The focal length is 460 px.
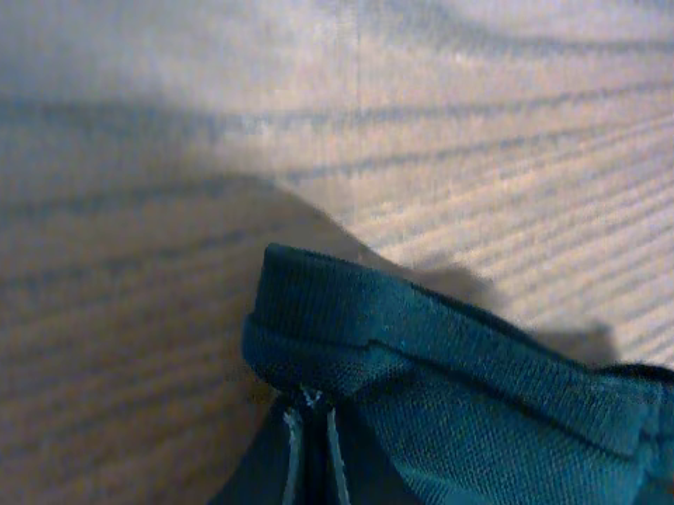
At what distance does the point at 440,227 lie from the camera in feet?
0.400

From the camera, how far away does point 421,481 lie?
0.101m

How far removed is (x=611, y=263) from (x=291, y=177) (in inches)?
4.04

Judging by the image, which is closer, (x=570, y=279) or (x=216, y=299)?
(x=216, y=299)

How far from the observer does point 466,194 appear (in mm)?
126

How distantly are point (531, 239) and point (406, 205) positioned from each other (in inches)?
1.60

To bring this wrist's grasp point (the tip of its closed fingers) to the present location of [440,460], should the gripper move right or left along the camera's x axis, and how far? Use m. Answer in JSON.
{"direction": "right", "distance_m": 0.028}

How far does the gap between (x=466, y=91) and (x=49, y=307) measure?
118 millimetres

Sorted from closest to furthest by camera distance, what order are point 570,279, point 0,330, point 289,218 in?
point 0,330
point 289,218
point 570,279

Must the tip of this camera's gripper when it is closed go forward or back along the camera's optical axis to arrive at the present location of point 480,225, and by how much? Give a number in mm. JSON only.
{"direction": "forward", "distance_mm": 32}

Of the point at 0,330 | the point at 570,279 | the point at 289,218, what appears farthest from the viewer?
the point at 570,279

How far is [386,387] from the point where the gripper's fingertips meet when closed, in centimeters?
1.7

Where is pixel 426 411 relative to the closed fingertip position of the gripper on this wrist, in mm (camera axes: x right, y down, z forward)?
(25, 1, 4)

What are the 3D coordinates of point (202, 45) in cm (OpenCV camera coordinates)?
(-3.1, -4.8, 10.5)

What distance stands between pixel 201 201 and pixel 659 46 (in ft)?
0.551

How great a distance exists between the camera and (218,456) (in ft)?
0.311

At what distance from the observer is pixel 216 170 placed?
0.336ft

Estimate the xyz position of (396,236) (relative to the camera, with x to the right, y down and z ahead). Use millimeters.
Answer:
(15, -4, 117)

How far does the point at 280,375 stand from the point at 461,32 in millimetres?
108

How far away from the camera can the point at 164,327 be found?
0.309 ft

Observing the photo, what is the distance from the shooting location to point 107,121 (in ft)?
0.312

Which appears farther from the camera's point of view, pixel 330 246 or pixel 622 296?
pixel 622 296

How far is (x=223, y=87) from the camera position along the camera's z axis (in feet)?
0.346

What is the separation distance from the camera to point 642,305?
0.145 meters

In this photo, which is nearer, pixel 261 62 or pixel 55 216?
pixel 55 216

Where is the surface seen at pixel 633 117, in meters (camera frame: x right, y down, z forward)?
(0.098, -0.045, 0.155)

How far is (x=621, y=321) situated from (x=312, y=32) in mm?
123
